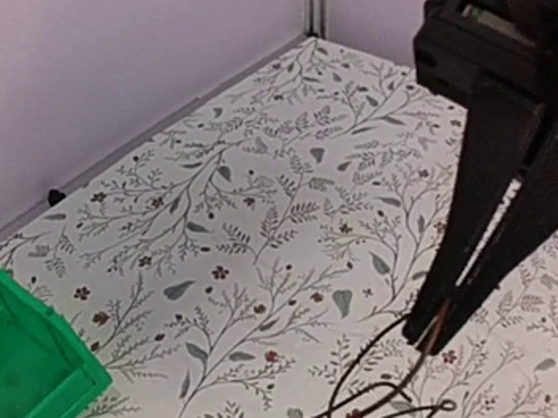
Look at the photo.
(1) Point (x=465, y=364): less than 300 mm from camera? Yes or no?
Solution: No.
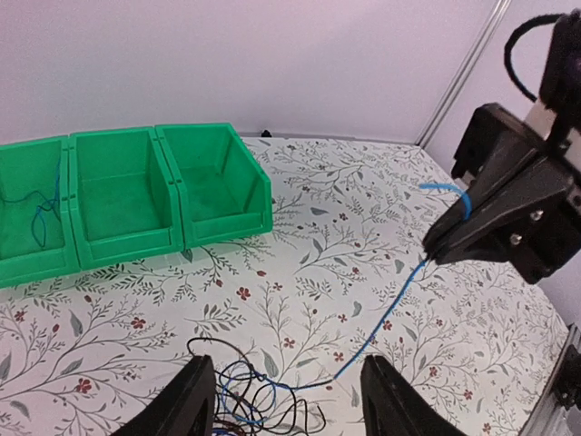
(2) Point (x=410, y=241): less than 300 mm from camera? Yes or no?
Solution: No.
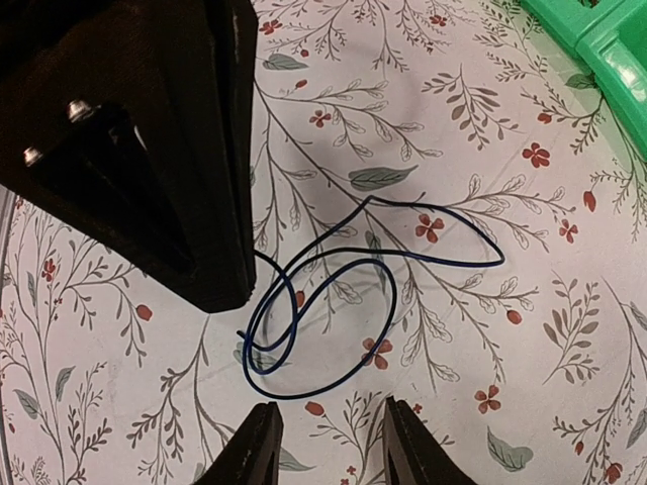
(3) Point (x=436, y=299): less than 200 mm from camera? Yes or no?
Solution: Yes.
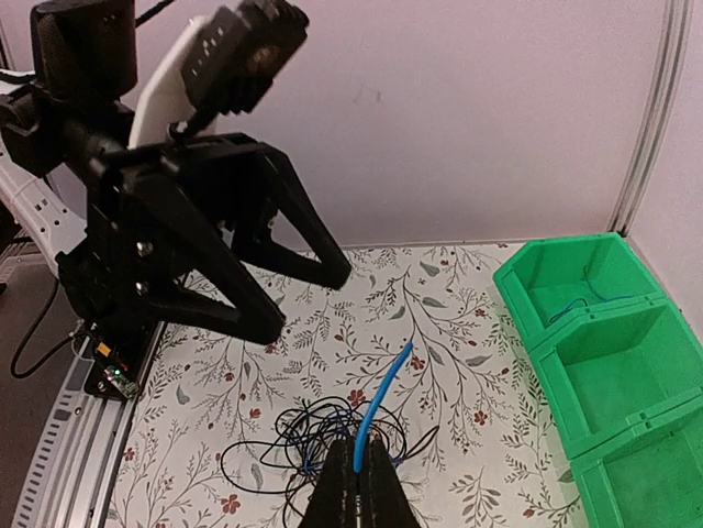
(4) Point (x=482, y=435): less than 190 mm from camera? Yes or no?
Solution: No.
